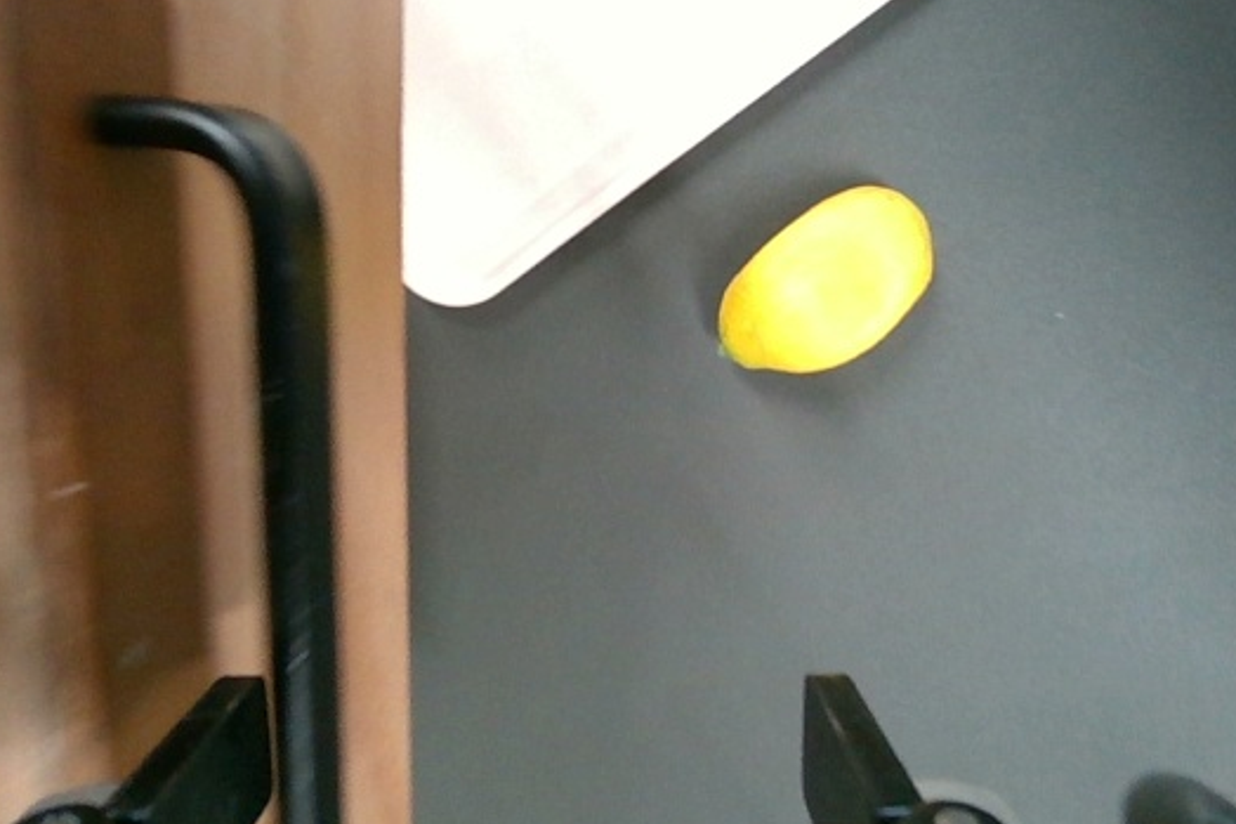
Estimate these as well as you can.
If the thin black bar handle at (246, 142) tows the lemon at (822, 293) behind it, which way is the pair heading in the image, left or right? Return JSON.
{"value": "left"}

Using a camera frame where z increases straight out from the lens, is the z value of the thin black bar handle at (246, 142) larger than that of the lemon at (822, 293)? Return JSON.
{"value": "no"}

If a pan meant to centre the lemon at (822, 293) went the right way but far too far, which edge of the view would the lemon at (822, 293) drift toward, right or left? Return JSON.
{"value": "left"}

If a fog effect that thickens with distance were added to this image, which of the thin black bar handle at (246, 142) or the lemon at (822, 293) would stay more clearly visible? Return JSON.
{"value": "the thin black bar handle"}

